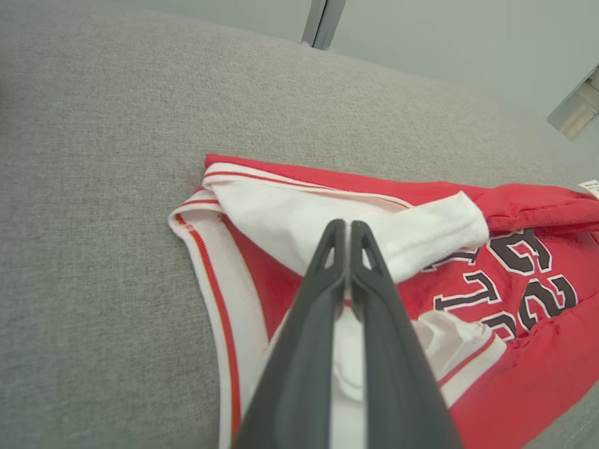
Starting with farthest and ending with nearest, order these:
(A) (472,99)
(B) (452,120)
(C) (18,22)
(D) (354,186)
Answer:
(A) (472,99), (B) (452,120), (C) (18,22), (D) (354,186)

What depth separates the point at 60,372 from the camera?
121mm

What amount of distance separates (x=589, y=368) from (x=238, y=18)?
78.5 cm

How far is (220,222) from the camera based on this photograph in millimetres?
169

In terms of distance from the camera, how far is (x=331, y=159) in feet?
0.765

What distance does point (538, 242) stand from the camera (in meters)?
0.246

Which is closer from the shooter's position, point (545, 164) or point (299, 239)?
point (299, 239)

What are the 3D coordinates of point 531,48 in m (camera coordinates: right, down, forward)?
(0.746, -0.570, 0.863)

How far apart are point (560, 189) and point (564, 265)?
73mm

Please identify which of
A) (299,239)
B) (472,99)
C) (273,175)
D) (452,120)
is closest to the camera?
(299,239)

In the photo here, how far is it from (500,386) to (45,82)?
33.1 centimetres

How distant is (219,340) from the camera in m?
0.140

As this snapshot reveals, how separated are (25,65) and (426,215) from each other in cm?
26.7

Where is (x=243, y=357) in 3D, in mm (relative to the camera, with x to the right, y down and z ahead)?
(-24, 58, 137)

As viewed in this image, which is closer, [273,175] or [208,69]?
[273,175]

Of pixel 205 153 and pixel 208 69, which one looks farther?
pixel 208 69

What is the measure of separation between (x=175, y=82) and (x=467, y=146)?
29.7cm

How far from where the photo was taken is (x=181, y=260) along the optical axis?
0.157 m

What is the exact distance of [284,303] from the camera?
0.152 m

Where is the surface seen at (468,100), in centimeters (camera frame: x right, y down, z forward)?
(26.7, -19.8, 44.8)

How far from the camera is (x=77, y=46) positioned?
0.234 metres

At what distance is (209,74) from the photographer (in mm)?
258

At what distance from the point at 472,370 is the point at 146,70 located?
296mm
